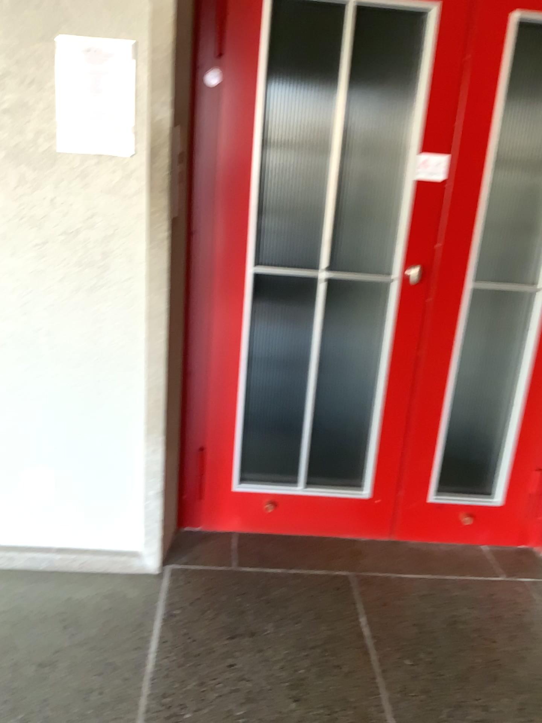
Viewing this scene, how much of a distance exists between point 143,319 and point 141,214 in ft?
1.06

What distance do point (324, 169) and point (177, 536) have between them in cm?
147

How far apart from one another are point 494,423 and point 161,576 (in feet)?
4.67

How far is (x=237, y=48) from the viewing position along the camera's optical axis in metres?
1.92

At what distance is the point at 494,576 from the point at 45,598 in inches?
63.9

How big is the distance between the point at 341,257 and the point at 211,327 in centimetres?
53

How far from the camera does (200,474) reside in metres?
2.37

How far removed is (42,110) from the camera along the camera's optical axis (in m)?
1.74

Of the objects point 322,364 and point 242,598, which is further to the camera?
point 322,364

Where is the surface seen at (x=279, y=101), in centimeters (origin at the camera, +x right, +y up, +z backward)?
(5, 171, -403)

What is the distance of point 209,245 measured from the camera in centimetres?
212

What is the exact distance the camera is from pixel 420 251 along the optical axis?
214 cm

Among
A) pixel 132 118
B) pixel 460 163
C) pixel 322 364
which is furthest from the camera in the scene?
pixel 322 364

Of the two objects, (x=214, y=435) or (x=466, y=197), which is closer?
(x=466, y=197)

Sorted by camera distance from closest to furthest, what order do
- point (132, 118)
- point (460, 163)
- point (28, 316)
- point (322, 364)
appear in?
point (132, 118) → point (28, 316) → point (460, 163) → point (322, 364)

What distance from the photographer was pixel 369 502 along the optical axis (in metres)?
2.44

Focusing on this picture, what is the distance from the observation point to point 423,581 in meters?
2.24

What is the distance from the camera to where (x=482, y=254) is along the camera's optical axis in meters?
2.20

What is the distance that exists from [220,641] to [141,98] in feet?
5.38

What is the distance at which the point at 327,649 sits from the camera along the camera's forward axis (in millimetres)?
1883

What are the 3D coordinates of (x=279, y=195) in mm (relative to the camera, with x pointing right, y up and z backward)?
(26, 577, -2127)

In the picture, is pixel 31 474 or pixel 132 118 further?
pixel 31 474

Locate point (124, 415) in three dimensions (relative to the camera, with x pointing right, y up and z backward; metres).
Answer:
(-0.50, -0.19, -2.03)
